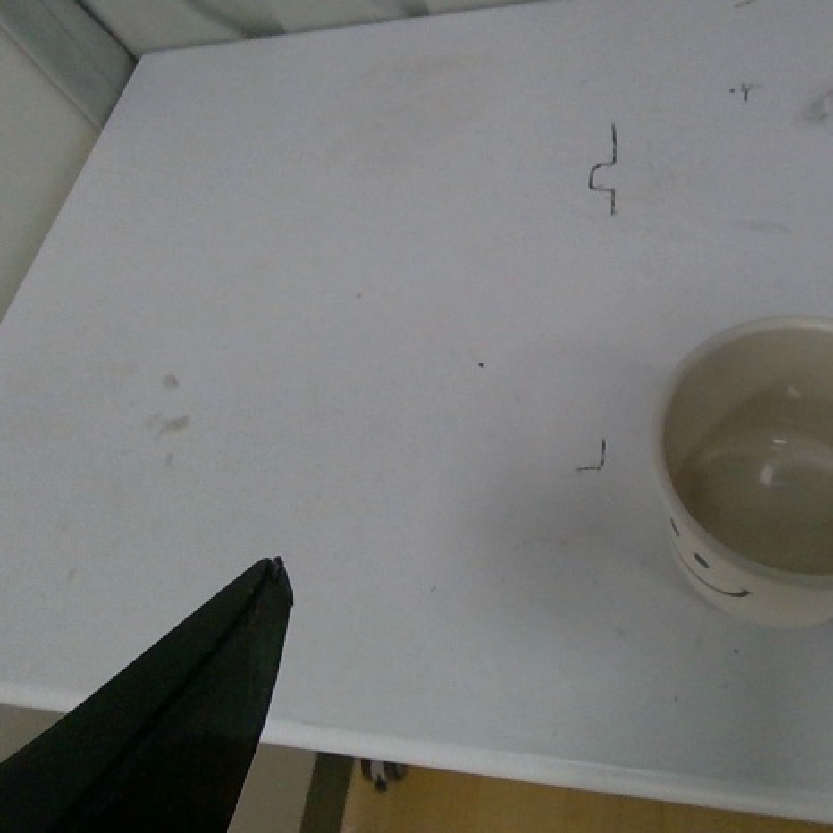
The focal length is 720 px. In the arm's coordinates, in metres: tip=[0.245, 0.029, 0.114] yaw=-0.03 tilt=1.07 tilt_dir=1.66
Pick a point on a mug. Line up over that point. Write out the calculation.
Mug: pixel (812, 458)
Where the gripper would land: (629, 736)
Error right in the picture ≈ 0.089 m
Error up in the picture ≈ 0.111 m
Picture right, in the arm's axes = (cos(yaw), sin(yaw)) = (cos(-0.03), sin(-0.03)) = (1.000, -0.030)
Picture up, in the arm's axes = (-sin(yaw), cos(yaw)) = (0.030, 1.000)
Move = error right · picture right + error up · picture up = 0.089 · (1.000, -0.030) + 0.111 · (0.030, 1.000) = (0.092, 0.108) m
Goal = tip + move = (0.245, 0.029) + (0.092, 0.108) = (0.337, 0.137) m
Distance to move = √(0.092² + 0.108²) = 0.142 m
Lined up already (within 0.02 m)? 0.142 ≥ 0.02, so no
